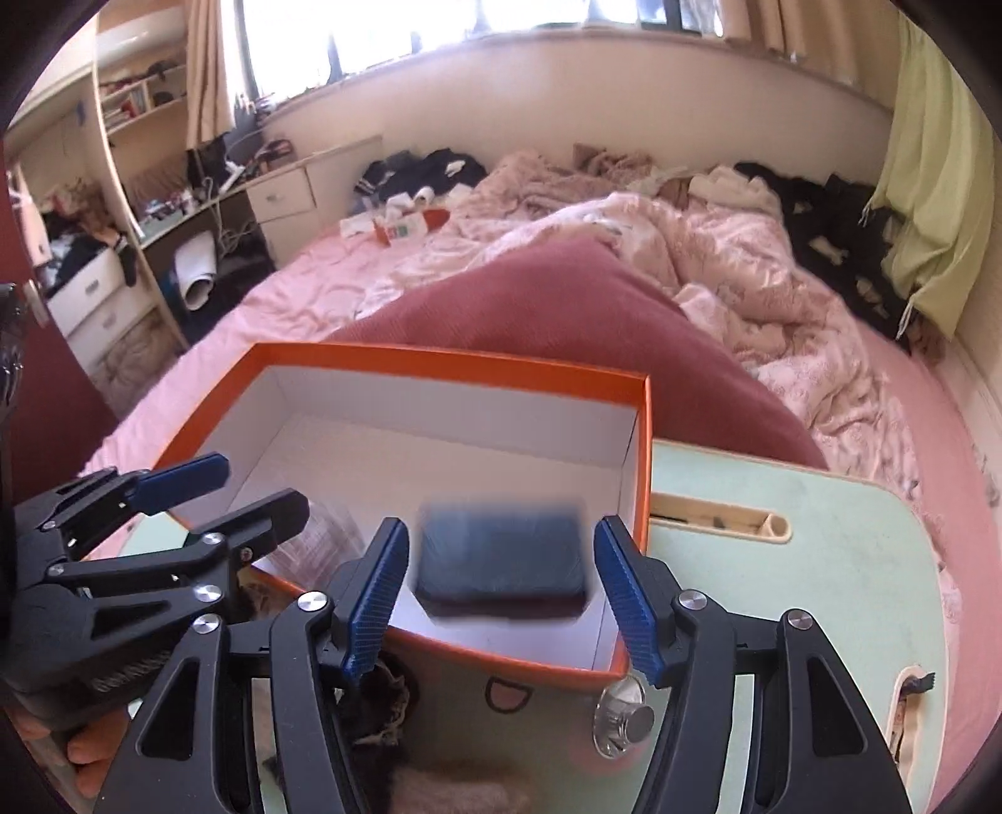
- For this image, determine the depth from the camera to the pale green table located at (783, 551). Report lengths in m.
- Approx. 0.168 m
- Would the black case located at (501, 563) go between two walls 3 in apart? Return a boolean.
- True
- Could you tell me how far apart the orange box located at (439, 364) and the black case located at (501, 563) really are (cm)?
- Approx. 12.7 cm
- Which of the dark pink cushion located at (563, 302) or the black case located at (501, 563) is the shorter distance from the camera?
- The black case
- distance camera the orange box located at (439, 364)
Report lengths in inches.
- Approx. 8.0 in
